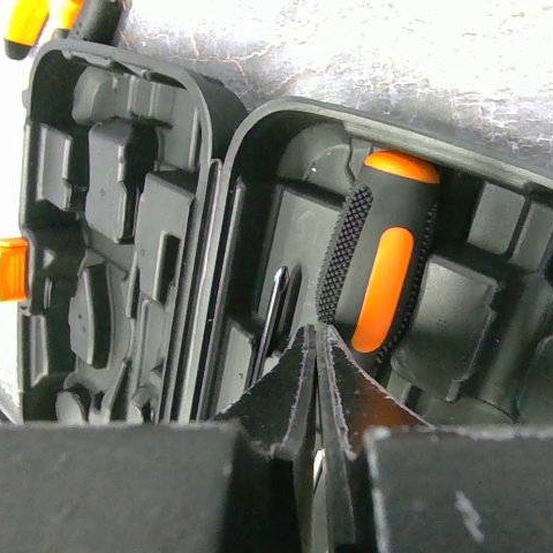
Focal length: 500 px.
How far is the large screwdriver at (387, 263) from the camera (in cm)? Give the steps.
Actual span ≈ 2.9 cm
Opposite edges: (328, 246), (423, 274)
Span in the image = sqrt((423 - 328)^2 + (274 - 246)^2) = 99 px
Distance = focal length * actual span / span in the image = 500 * 2.9 / 99 = 14.6 cm
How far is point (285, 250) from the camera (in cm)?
18.4
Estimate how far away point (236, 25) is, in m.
0.204
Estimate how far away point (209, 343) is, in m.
0.196
